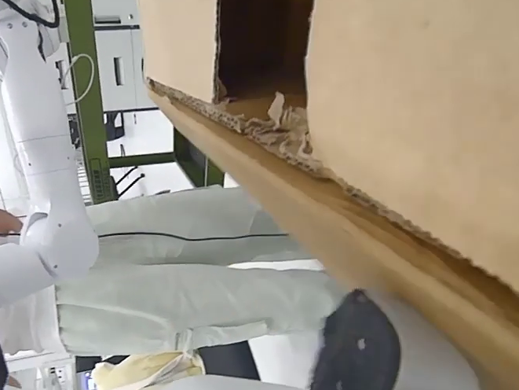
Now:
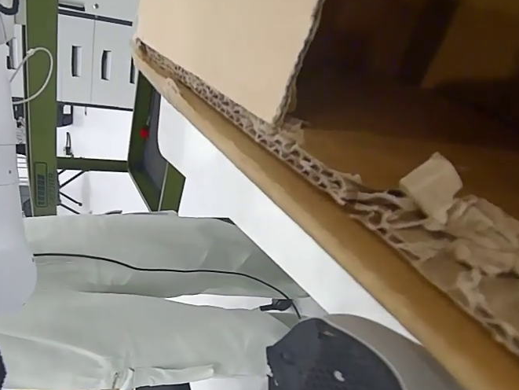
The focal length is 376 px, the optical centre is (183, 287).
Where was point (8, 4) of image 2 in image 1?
[51, 19]
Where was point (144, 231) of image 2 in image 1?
[192, 205]
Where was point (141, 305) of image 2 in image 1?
[195, 271]
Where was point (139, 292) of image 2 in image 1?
[192, 261]
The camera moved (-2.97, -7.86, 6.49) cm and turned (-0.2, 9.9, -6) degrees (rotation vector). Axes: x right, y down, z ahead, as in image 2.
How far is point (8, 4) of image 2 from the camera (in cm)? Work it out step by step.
Same point in image 1: (51, 19)
Lens distortion: too large to triangulate
Depth by eye ≈ 39.3 cm
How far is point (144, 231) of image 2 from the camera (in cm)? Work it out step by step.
Same point in image 1: (192, 205)
Lens distortion: small
Corrected for the turn = (192, 205) rotated by (0.2, -9.9, 6) degrees = (135, 201)
Disparity in y = 201 - 231 = -30 px
Pixels from centre = 201 - 287 = -86 px
Depth = (focal length · move down - pixels from centre · move ahead) / disparity = (376 · (-7.86) - (-86) · 6.49) / (-30) = (-2955.36 - (-558.14)) / (-30) = -2397.22 / (-30) = 79.9 cm
